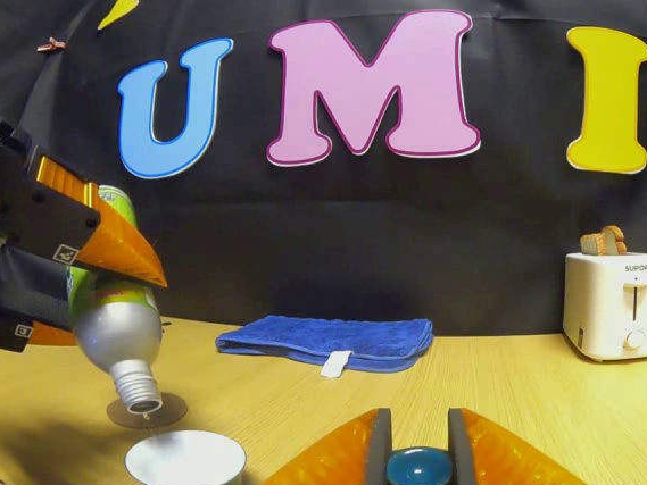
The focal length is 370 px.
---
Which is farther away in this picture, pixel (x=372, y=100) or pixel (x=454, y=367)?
pixel (x=372, y=100)
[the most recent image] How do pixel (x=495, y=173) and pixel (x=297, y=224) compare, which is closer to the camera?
pixel (x=495, y=173)
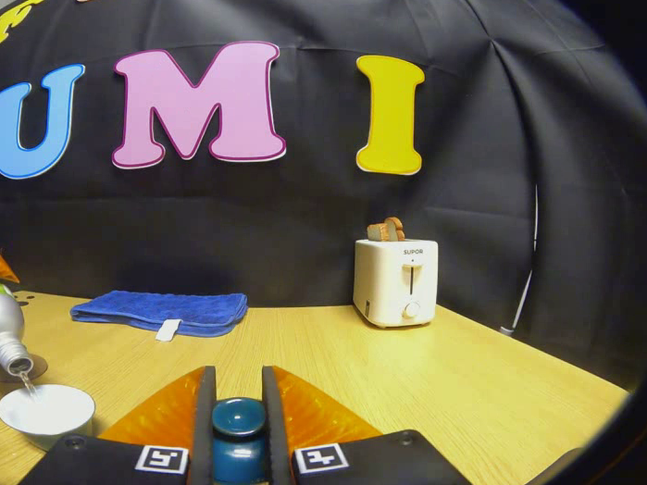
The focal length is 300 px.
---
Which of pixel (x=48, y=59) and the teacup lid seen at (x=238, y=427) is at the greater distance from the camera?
pixel (x=48, y=59)
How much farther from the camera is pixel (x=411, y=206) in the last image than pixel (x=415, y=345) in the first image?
15.0cm
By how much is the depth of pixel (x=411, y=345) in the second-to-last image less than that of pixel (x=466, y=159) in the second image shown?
10.7cm
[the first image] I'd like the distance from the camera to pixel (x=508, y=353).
50.8cm
